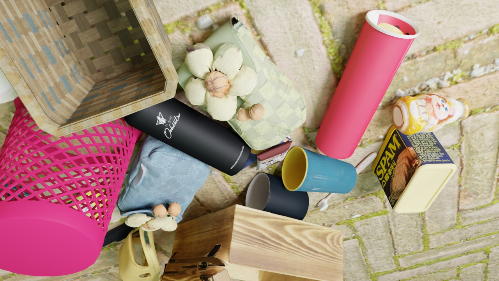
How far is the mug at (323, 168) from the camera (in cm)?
65.0
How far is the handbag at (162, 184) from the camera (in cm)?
58.3
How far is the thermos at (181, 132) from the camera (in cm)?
49.3
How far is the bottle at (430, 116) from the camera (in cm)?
57.3
